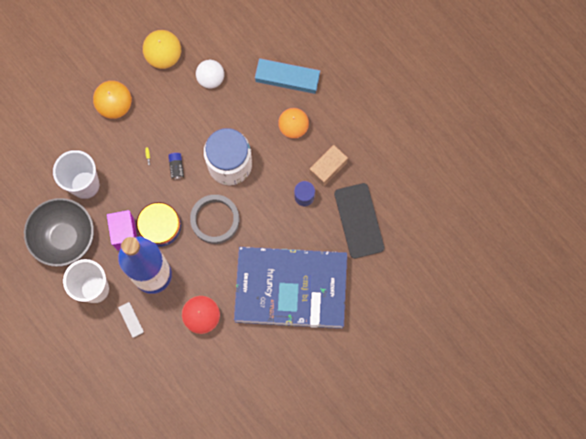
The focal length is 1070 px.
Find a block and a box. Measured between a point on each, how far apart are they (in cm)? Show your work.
Block: at (121, 228), depth ≈ 205.9 cm
Box: at (328, 165), depth ≈ 211.2 cm
Offset across the image ≈ 42.0 cm
Depth offset = 211.2 - 205.9 = 5.3 cm
Straight-line distance = √(offset across the image² + depth offset²) = √(42.0² + 5.3²) = 42.3 cm
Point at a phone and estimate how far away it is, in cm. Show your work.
Position in the image: (359, 220)
Edge pixels: (350, 185), (368, 254)
Apparent size = √((368 - 350)² + (254 - 185)²) = 71 px
Real size ≈ 14.4 cm
Depth = focal length × real size / apparent size = 1070 × 14.4 / 71 = 217.0 cm
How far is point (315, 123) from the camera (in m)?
2.174
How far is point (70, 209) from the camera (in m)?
2.114
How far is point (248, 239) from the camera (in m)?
2.121
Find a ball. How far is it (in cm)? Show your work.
Position in the image: (210, 74)
Edge pixels: (196, 74), (223, 74)
Apparent size = 223 - 196 = 27 px
Real size ≈ 5.5 cm
Depth = focal length × real size / apparent size = 1070 × 5.5 / 27 = 218.0 cm
